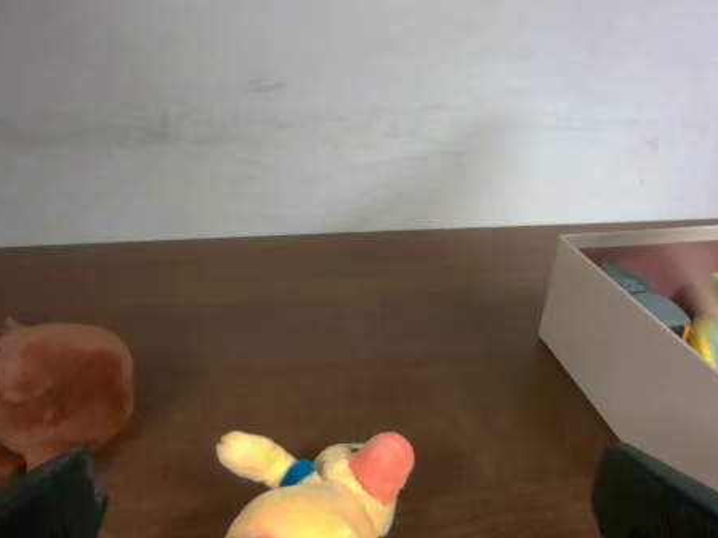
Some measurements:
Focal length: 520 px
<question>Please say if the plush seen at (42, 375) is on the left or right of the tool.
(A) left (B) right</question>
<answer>A</answer>
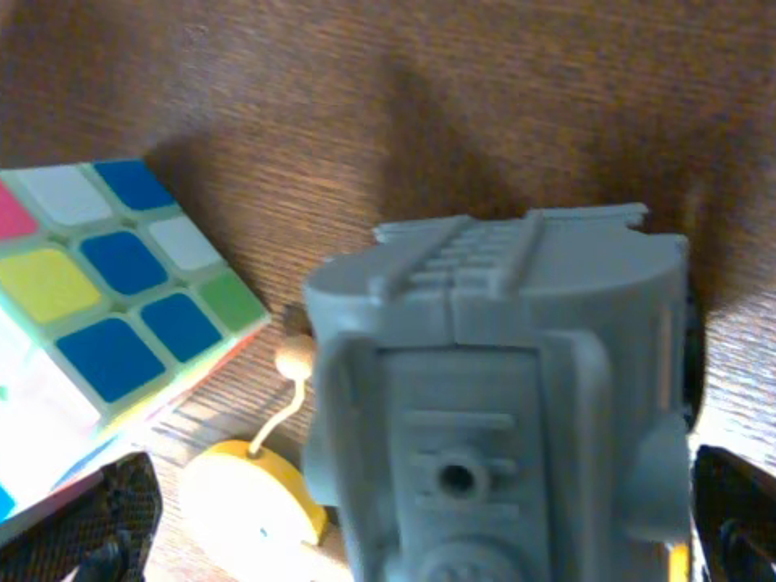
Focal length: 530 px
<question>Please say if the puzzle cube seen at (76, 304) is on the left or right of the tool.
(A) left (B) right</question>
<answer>A</answer>
